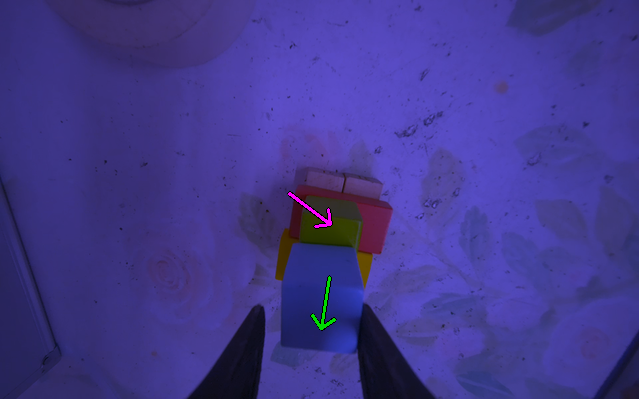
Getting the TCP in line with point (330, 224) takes 0.4 in to the right and 1.0 in up.
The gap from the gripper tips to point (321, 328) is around 0.4 in.
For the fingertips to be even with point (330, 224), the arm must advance 1.1 in.
